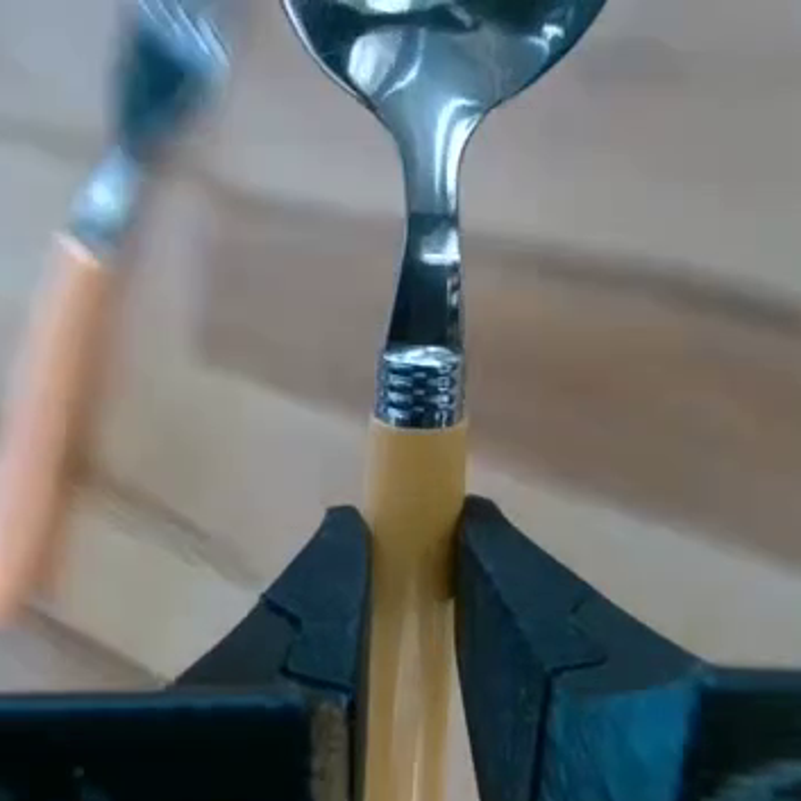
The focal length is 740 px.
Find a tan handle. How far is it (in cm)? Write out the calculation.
Location: (14, 529)
Edge pixels: (0, 422), (89, 449)
Size in the image = sqrt((89 - 0)^2 + (449 - 422)^2) = 93 px
True size: about 2.5 cm
Distance from the camera = focal length * true size / size in the image = 740 * 2.5 / 93 = 19.9 cm
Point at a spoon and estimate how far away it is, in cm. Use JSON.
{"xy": [434, 60], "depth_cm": 8.2}
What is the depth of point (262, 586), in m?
0.178
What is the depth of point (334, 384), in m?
0.157
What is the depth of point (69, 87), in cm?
16.8
